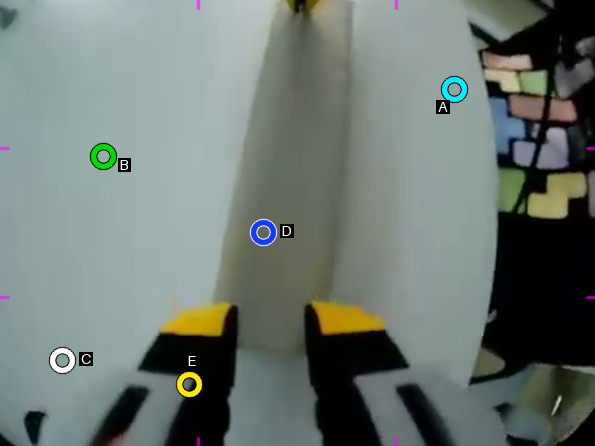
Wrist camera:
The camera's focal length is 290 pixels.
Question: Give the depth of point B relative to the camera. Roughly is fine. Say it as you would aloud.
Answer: Sixteen centimetres.

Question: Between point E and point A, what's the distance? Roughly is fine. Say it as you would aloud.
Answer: Twenty-five centimetres.

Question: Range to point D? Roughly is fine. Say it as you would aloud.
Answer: Thirteen centimetres.

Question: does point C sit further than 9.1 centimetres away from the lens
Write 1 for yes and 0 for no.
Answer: 1

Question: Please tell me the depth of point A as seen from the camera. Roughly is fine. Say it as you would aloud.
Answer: Nineteen centimetres.

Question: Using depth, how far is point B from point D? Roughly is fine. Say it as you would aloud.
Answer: Thirteen centimetres.

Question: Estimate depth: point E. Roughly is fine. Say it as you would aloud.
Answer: Seven centimetres.

